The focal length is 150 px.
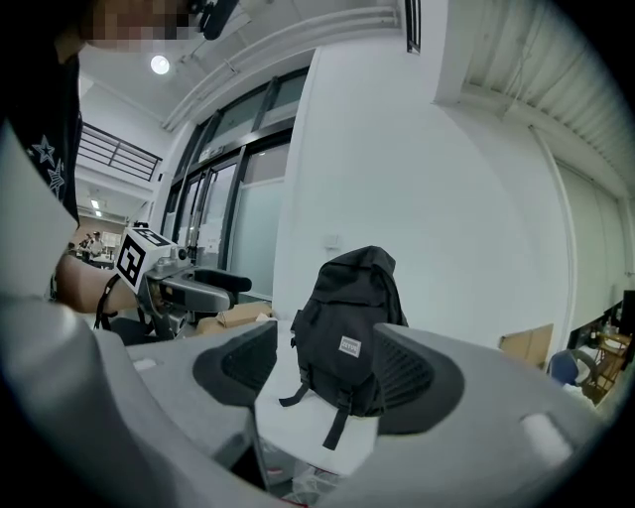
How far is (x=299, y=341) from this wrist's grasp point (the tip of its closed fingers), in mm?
304

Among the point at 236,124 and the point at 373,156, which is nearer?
the point at 373,156

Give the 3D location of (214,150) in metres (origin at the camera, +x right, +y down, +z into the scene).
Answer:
(-1.715, -1.670, 1.904)

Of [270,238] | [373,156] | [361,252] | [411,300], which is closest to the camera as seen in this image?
[361,252]

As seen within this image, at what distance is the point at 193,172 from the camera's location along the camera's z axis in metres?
2.157

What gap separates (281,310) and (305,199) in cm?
74.2

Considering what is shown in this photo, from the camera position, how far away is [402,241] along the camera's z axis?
2.467 feet

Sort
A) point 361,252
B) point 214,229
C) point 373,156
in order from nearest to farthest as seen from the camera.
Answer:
point 361,252, point 373,156, point 214,229

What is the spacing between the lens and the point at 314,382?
0.995 ft

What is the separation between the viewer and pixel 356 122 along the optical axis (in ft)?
3.015

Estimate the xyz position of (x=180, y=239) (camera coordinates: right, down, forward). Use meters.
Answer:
(-2.469, -0.210, 2.108)

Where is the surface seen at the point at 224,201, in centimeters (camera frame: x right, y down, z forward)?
(-125.7, -66.2, 176.4)

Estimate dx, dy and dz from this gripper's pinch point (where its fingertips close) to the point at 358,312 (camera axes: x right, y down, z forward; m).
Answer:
(0.097, 0.084, 0.212)

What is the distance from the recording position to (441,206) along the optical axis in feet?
2.280

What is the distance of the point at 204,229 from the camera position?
183.1 cm

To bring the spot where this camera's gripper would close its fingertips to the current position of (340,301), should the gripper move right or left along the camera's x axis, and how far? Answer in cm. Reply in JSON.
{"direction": "right", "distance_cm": 6.3}

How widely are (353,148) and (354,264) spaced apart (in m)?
0.906

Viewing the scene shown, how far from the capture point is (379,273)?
31.6 cm

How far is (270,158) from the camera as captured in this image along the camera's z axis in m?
1.638

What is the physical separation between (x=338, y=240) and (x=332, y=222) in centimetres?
11.7

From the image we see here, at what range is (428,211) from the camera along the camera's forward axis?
718 mm

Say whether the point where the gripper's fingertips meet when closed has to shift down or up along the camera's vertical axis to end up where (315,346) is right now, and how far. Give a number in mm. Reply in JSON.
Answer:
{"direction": "down", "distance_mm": 176}

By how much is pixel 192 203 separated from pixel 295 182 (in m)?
2.103

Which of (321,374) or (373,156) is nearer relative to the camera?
(321,374)

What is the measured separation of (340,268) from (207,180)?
267.0 cm

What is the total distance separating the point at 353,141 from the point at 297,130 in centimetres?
52.7

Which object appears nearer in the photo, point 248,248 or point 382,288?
point 382,288
